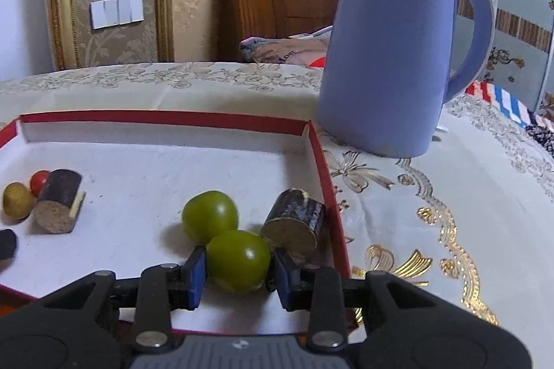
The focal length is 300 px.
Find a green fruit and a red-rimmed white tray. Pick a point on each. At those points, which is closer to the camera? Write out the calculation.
Green fruit: pixel (237, 259), depth ≈ 12.6 cm
Red-rimmed white tray: pixel (323, 175), depth ≈ 20.3 cm
Compare the depths: 12.6 < 20.3
Closer to the camera: green fruit
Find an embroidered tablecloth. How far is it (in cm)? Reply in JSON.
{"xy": [449, 207], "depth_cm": 22.1}
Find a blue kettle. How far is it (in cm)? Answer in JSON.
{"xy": [396, 45], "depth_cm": 23.8}
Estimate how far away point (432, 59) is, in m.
0.236
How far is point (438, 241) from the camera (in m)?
0.189
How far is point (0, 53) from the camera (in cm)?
65.1
